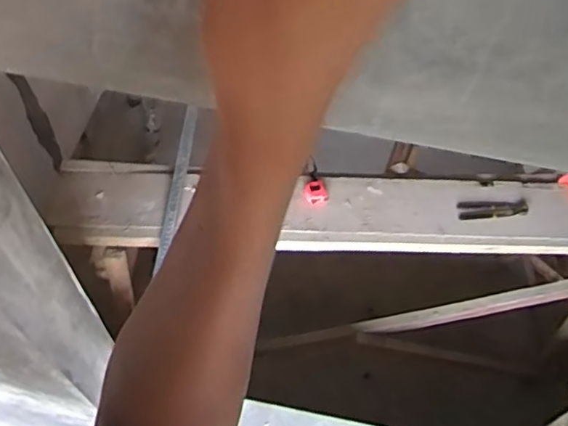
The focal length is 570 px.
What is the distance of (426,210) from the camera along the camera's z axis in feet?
5.831

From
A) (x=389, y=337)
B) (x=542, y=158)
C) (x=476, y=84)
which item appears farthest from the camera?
(x=389, y=337)

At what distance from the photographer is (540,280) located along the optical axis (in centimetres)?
189.9

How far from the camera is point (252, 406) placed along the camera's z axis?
149.9cm

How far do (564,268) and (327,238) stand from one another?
844mm

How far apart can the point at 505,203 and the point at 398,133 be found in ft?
5.235

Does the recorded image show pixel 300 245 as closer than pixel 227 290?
No

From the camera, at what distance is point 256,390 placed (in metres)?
2.018

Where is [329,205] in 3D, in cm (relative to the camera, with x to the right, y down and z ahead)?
(14.0, -2.2, 176.3)

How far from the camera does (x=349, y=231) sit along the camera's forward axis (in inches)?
67.96

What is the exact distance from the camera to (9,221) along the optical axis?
76.3cm

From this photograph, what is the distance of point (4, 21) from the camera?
33.7 centimetres

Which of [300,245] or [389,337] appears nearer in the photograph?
[300,245]

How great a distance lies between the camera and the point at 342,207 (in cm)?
175.1

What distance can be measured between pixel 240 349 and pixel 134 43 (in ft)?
0.610

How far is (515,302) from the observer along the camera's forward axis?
71.43 inches

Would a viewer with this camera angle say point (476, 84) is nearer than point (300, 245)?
Yes

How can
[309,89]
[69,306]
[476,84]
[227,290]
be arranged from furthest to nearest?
1. [69,306]
2. [476,84]
3. [227,290]
4. [309,89]

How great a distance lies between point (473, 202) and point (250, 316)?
65.68 inches

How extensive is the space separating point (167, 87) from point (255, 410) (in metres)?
1.270

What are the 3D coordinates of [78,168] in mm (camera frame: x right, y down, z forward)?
(-648, -142, 1792)

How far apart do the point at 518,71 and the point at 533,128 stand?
0.155 ft

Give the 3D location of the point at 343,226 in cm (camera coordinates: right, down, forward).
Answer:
(18.0, 4.0, 173.9)
